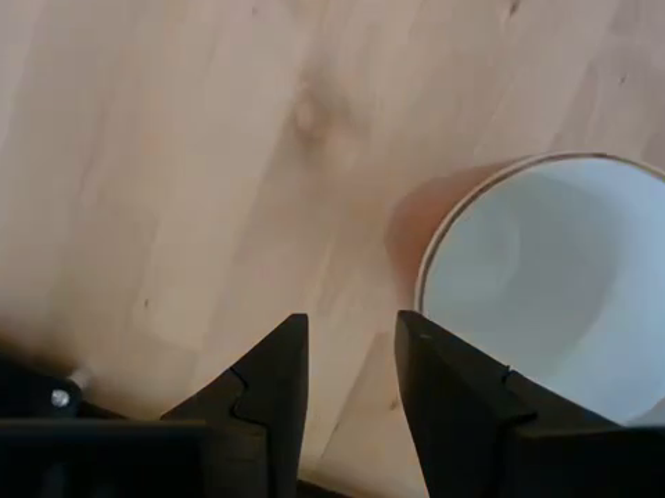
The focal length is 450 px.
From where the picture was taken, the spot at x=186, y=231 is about 9.7 inches away.
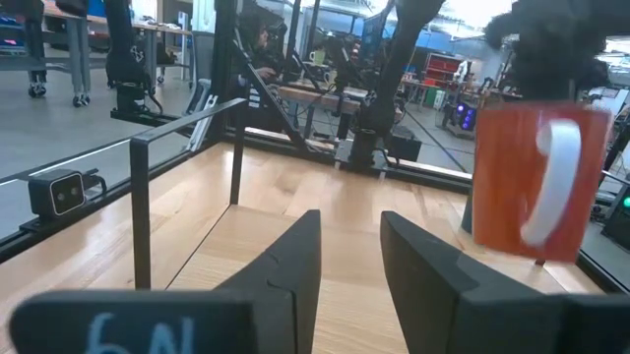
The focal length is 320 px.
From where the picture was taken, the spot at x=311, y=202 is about 21.7 inches away.
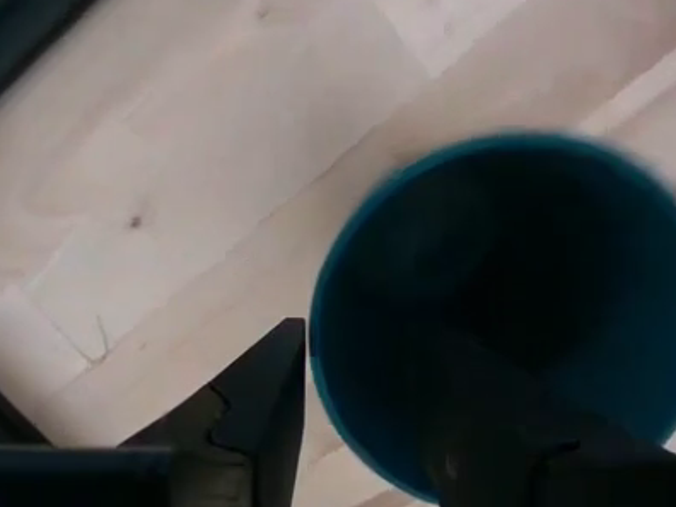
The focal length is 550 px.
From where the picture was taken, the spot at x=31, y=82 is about 7.7 inches away.
